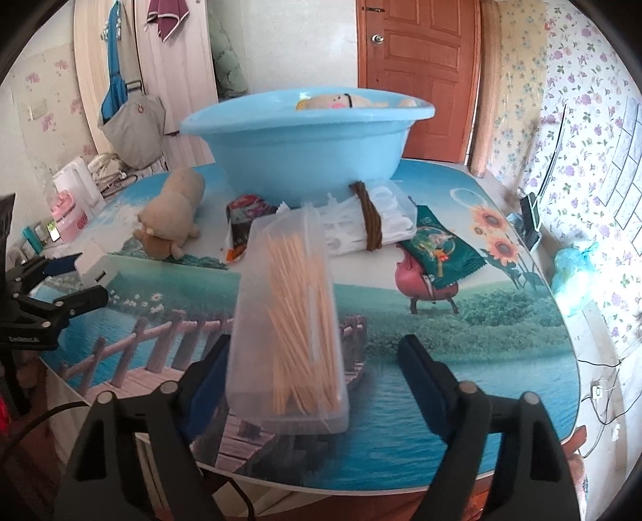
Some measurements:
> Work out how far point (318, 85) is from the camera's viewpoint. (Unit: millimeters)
About 1232 mm.
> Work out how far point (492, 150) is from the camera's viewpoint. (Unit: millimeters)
About 1279 mm.
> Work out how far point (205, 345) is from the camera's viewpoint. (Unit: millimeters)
About 127 mm.
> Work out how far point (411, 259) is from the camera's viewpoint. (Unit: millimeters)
About 169 mm.
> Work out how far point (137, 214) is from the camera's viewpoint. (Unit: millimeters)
About 252 mm.
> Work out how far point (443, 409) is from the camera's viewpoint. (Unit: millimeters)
About 61 mm.
